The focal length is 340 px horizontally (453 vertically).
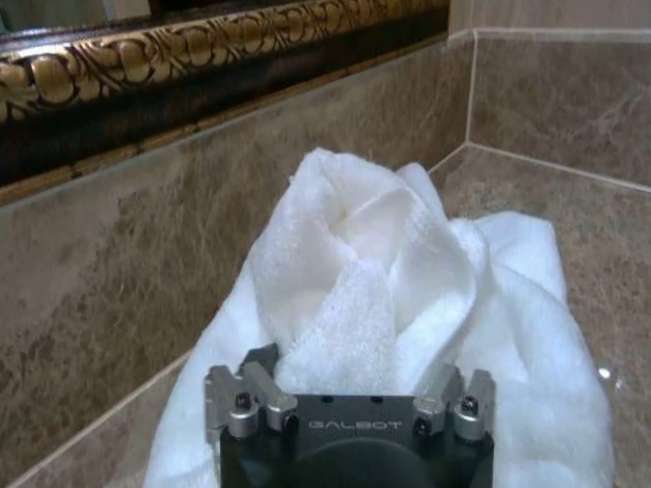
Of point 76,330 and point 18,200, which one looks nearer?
point 18,200

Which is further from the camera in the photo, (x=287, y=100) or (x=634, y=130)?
(x=634, y=130)

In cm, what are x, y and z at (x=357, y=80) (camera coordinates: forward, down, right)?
(32.4, -11.6, 3.1)

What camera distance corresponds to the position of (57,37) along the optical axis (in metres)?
0.17

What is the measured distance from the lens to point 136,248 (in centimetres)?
22.1

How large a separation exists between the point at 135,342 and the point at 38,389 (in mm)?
52

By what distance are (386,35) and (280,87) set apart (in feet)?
0.42

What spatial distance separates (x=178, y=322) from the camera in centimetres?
25.3

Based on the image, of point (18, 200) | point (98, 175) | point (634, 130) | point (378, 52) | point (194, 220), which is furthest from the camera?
point (634, 130)

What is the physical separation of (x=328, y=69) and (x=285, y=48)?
55 mm

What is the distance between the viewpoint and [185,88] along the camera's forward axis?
0.697 ft

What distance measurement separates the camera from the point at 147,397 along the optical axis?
9.55 inches

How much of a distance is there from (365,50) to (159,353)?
0.26 meters

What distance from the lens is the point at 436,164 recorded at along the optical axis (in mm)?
464

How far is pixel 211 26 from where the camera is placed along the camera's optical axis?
0.691ft

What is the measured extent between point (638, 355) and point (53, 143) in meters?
0.38

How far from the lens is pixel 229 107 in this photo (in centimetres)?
24.3

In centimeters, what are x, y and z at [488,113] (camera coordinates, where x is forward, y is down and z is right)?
(47.8, -13.8, 22.9)

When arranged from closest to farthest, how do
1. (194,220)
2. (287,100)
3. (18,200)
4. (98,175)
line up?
(18,200) → (98,175) → (194,220) → (287,100)

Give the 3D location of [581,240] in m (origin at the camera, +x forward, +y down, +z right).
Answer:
(0.330, -0.003, 0.251)

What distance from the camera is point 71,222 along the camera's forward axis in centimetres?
19.4

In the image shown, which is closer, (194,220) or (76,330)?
(76,330)

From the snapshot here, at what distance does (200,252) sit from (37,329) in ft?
0.32
